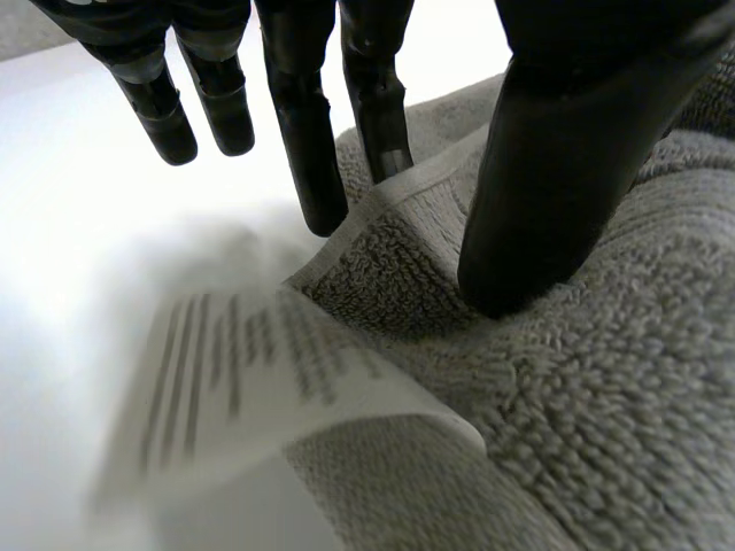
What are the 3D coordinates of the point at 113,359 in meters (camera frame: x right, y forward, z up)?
(-0.110, 0.192, -0.035)

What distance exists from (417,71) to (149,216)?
246 mm

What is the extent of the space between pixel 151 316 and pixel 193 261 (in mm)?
37

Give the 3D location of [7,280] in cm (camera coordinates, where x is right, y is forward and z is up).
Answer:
(-18.6, 23.0, -0.1)

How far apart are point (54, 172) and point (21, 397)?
0.188m

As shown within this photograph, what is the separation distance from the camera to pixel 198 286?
21.9 cm

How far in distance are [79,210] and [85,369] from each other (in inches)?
4.96

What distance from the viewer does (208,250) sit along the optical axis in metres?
0.236

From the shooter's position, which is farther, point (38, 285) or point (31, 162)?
point (31, 162)

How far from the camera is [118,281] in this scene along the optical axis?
22.5cm

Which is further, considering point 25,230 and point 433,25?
point 433,25

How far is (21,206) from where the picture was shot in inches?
10.92

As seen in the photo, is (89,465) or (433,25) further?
(433,25)

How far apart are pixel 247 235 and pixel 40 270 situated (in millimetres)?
108

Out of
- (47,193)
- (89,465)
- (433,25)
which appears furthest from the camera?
(433,25)

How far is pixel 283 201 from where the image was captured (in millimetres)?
262

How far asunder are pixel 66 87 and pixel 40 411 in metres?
0.373

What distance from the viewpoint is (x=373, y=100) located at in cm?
14.4

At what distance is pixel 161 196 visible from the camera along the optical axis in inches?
10.75

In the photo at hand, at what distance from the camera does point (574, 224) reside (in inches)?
3.02

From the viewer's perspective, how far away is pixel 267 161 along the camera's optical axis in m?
0.293

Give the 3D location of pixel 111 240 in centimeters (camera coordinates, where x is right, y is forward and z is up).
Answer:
(-14.2, 24.8, 2.2)

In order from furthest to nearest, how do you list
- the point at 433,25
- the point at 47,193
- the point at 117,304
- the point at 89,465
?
the point at 433,25 → the point at 47,193 → the point at 117,304 → the point at 89,465
